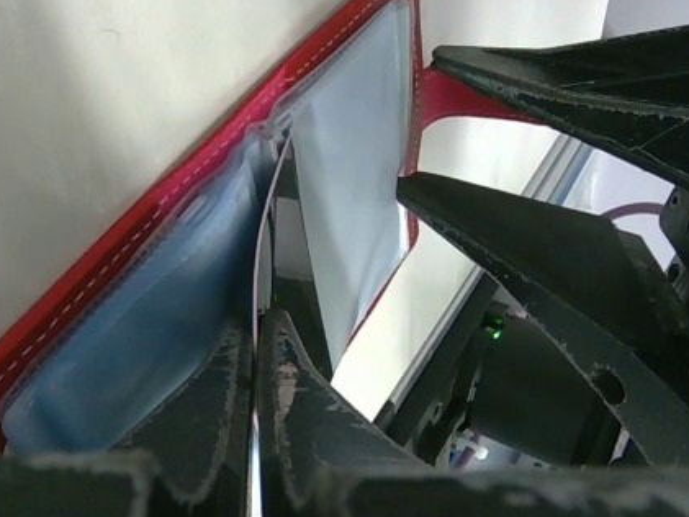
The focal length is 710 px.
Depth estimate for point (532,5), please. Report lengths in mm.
Around 303 millimetres
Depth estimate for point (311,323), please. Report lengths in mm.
Around 183 millimetres
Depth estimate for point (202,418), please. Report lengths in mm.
Around 86 millimetres
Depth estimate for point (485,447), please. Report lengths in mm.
Around 367 millimetres
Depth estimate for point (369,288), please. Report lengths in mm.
Around 218 millimetres
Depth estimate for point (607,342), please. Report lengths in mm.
Around 176 millimetres
